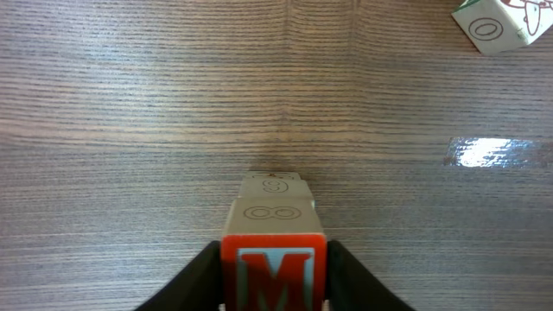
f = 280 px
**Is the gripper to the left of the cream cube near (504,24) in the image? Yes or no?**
yes

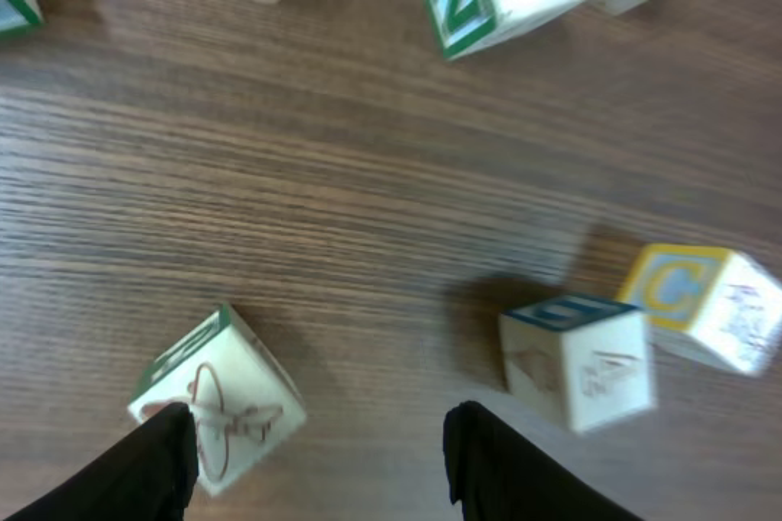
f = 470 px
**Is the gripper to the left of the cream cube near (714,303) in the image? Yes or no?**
yes

